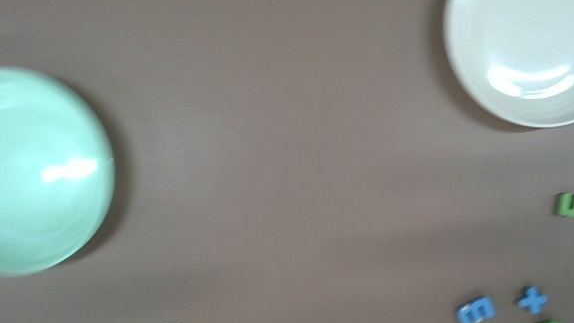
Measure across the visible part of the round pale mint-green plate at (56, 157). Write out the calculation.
True size ≈ 17.8 cm
Opposite edges: (57, 81), (57, 262)
Size in the image = 262 - 81 = 181 px
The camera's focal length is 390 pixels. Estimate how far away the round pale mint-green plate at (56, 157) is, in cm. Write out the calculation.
Depth = focal length × true size / size in the image = 390 × 17.8 / 181 = 38.4 cm
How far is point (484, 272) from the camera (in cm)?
42.2
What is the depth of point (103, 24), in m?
0.387
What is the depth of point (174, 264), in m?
0.413
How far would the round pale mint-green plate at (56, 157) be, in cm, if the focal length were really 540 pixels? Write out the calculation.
Depth = focal length × true size / size in the image = 540 × 17.8 / 181 = 53.1 cm
